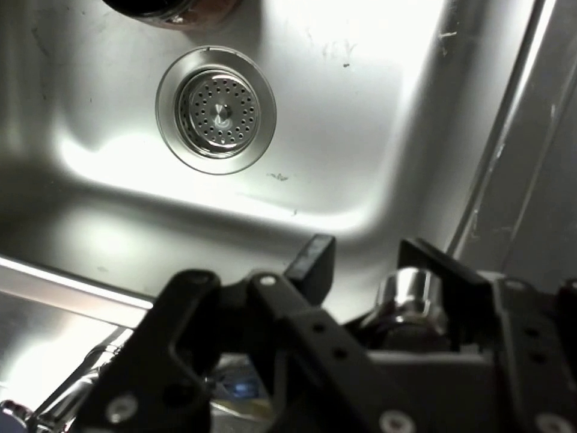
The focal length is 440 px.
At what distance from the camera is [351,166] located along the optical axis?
16.69 inches

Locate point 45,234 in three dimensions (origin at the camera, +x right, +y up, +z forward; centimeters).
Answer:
(-21.6, -1.6, 38.7)

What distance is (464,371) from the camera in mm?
93

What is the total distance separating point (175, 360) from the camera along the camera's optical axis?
0.091 meters

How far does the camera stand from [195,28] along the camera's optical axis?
384 mm

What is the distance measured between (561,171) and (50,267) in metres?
0.422

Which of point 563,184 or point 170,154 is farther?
point 170,154

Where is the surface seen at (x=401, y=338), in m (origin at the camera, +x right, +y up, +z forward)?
(0.030, -0.033, 0.119)

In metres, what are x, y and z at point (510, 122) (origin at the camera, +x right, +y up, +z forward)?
(0.117, 0.050, 0.236)

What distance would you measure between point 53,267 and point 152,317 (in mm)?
275

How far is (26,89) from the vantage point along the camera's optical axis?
436 mm

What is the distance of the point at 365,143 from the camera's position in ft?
1.363

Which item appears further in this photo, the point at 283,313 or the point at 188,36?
the point at 188,36

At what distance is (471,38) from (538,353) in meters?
0.339

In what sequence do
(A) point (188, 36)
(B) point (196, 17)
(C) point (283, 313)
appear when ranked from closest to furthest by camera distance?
(C) point (283, 313) → (B) point (196, 17) → (A) point (188, 36)

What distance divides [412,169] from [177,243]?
23.4 centimetres

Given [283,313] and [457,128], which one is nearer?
[283,313]

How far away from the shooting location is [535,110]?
232 millimetres

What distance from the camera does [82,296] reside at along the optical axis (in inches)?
12.69

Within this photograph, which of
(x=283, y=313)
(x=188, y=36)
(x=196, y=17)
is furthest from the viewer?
(x=188, y=36)

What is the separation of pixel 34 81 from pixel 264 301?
0.441 meters

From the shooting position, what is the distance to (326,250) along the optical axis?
15.5 centimetres

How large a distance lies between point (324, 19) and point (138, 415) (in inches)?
14.96
